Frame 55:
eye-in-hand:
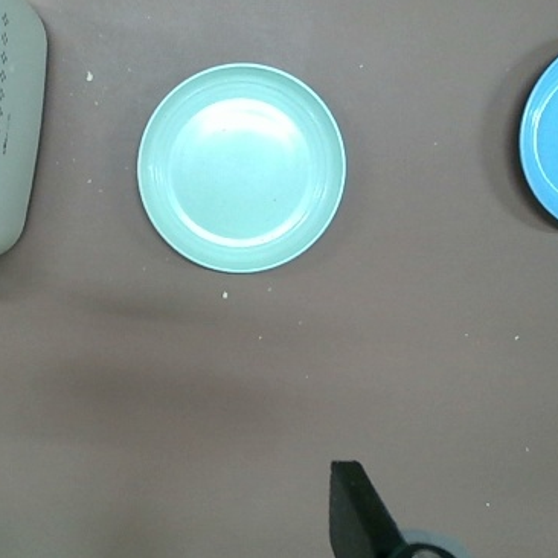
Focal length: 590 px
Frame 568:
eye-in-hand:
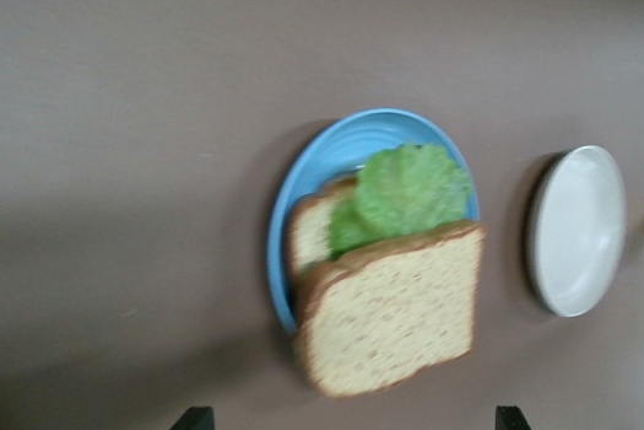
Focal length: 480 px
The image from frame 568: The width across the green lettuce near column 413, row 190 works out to 6.1 centimeters.
